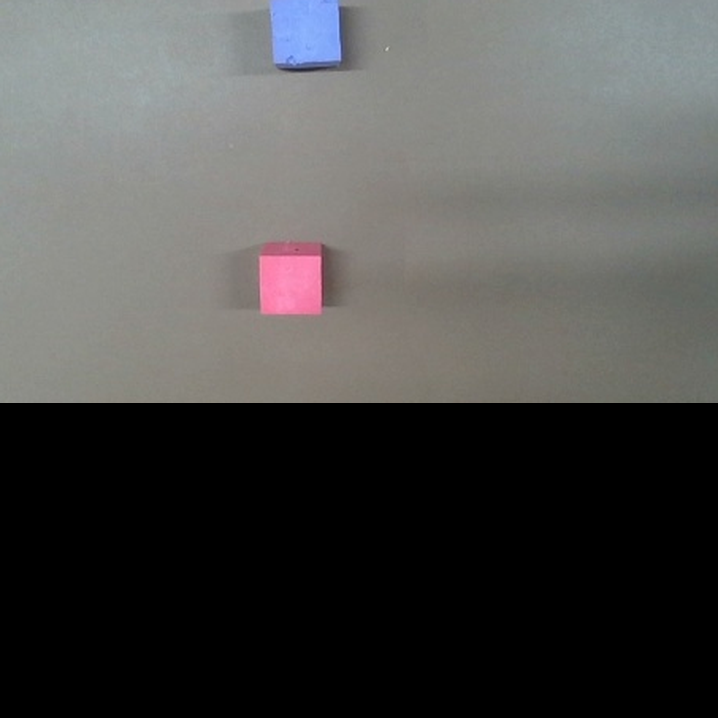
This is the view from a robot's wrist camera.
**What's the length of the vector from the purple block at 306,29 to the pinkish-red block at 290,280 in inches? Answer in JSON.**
{"estimate_in": 9}

